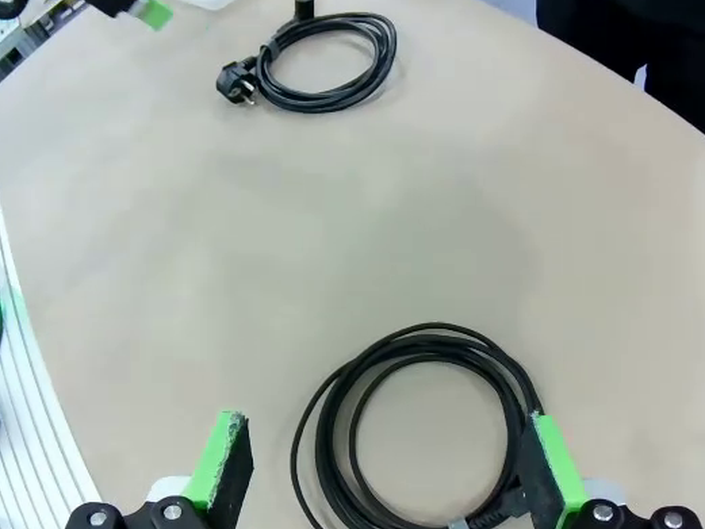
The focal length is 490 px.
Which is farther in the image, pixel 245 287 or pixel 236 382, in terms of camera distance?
pixel 245 287

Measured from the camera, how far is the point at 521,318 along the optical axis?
0.326 meters

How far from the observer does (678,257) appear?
0.318 m

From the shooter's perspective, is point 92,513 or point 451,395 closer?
point 92,513

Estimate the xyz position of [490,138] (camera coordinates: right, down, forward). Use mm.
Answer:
(118, -109, 401)

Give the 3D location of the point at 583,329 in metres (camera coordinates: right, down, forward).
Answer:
(0.161, 0.044, 0.313)

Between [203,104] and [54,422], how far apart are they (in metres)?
0.442

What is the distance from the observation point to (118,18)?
0.675 m

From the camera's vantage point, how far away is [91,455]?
13.70 inches

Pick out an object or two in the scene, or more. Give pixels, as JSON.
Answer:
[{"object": "banded USB cable coil", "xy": [321, 470]}]

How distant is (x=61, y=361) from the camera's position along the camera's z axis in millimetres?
396

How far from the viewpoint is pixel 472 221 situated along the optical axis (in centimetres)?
36.9

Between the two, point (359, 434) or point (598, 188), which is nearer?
point (359, 434)

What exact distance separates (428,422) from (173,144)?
376 millimetres

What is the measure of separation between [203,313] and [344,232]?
132 millimetres

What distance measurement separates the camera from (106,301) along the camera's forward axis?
16.27 inches

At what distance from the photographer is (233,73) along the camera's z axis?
0.469m

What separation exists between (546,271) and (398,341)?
0.121m
